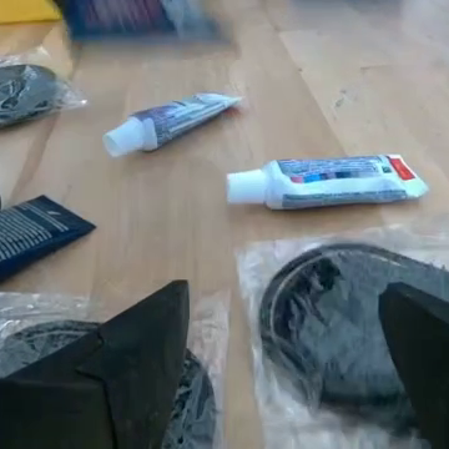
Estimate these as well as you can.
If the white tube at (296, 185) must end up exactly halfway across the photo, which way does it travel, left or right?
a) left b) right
a
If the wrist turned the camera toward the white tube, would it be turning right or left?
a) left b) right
b
